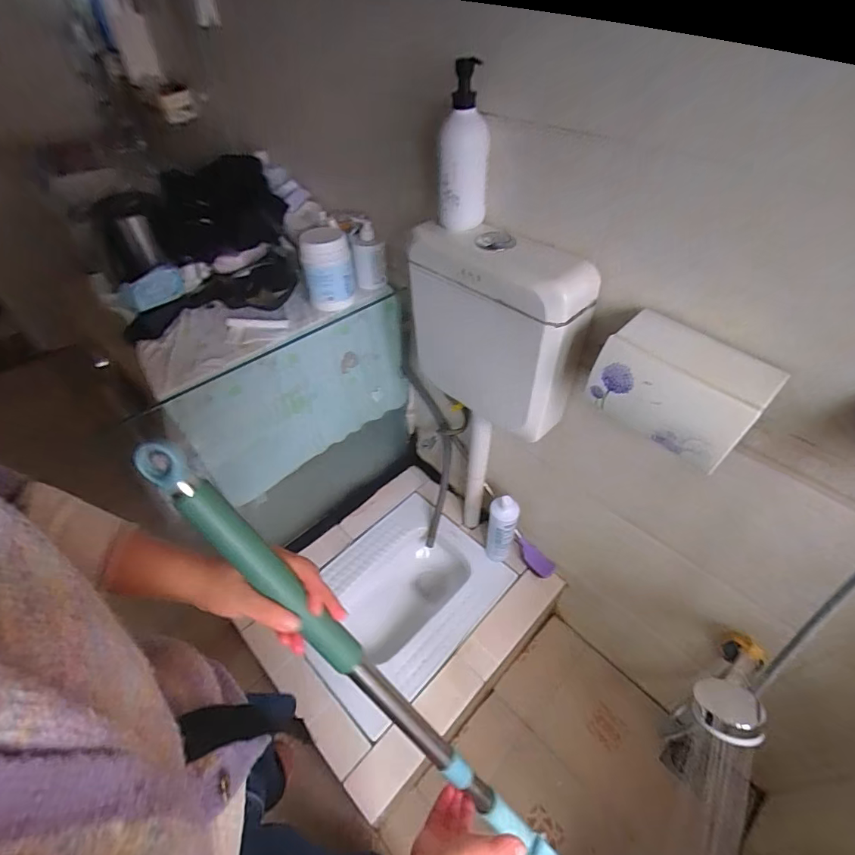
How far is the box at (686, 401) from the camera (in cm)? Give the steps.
Edges: (605, 340), (753, 425)
Physical size ≈ 24.0 cm
Size in pixels = √((753 − 605)² + (425 − 340)²) = 171 px
Focal length ≈ 440 px
Distance from the camera = focal length × physical size / size in pixels = 440 × 24.0 / 171 = 61.8 cm
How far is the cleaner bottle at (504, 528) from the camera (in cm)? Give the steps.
Edges: (506, 494), (498, 562)
Physical size ≈ 18.9 cm
Size in pixels = √((506 − 498)² + (562 − 494)²) = 68 px
Distance from the camera = focal length × physical size / size in pixels = 440 × 18.9 / 68 = 122.3 cm
